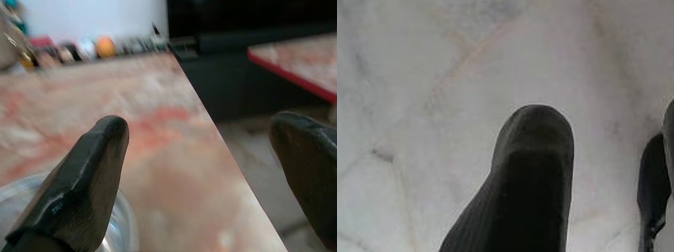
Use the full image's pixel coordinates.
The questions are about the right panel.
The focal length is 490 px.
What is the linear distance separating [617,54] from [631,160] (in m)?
0.145

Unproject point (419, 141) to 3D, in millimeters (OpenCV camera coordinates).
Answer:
(-115, 21, 698)

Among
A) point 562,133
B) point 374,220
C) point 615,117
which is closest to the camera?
point 562,133

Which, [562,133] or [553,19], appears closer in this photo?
[562,133]

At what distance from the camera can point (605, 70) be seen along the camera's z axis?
0.638m

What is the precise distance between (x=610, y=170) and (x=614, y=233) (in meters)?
0.084

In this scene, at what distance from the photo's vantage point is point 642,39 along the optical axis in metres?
0.626

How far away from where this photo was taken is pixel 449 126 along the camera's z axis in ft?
2.254

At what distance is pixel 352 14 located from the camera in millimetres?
716

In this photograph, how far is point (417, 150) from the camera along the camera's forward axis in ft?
2.293

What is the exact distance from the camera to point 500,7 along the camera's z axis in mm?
667

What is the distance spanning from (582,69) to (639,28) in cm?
9.4

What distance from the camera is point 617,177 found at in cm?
64.0

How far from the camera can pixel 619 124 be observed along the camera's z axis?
0.637 meters

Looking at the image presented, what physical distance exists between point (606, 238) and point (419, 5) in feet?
1.343

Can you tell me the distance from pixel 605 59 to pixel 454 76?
0.208 metres

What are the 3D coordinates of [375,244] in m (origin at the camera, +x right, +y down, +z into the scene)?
(-0.175, 0.162, 0.719)

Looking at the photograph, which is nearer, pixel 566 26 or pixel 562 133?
pixel 562 133

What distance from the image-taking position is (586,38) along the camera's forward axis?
642mm

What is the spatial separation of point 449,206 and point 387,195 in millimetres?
89

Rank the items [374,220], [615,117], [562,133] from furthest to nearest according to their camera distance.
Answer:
[374,220] → [615,117] → [562,133]

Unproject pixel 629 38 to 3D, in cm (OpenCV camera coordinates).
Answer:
(16.5, -11.7, 63.0)

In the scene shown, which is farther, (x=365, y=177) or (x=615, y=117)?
(x=365, y=177)
